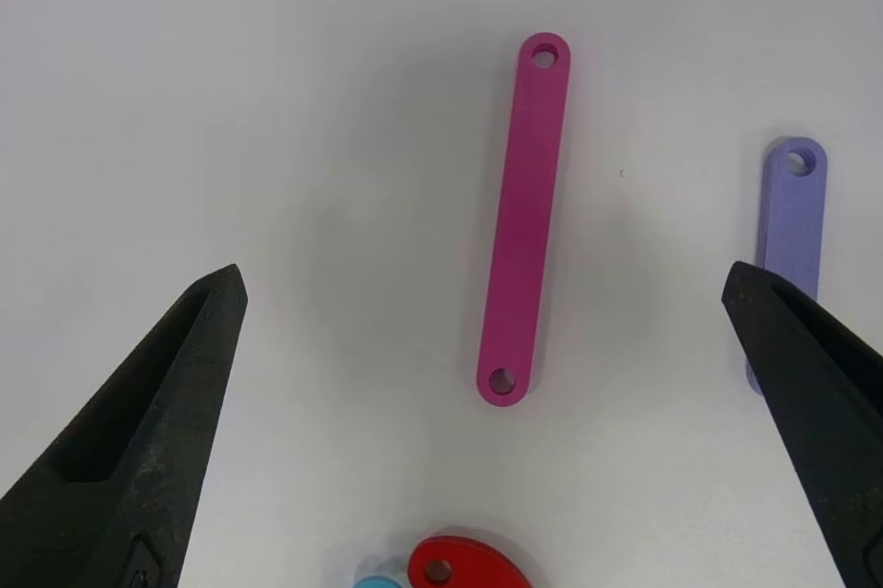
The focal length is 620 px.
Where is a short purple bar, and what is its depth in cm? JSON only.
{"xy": [790, 210], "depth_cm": 20.3}
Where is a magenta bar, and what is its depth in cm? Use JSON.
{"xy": [523, 218], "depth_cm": 20.8}
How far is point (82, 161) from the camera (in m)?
0.23
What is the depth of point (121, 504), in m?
0.07
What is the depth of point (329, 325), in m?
0.22
